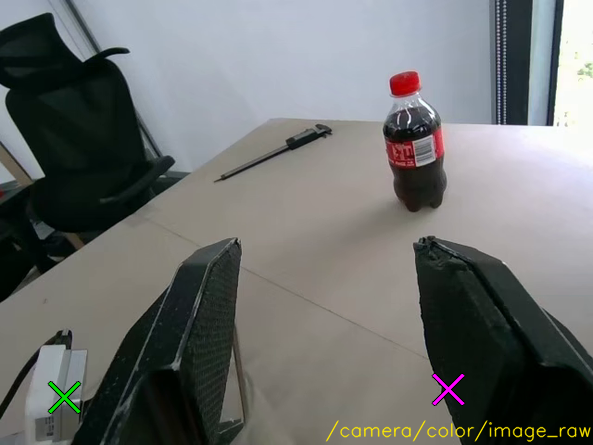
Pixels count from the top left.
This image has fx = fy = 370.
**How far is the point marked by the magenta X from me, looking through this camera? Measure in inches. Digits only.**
3.1

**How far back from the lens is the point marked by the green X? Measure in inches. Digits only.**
8.0

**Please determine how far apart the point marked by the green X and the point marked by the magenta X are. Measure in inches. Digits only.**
8.4

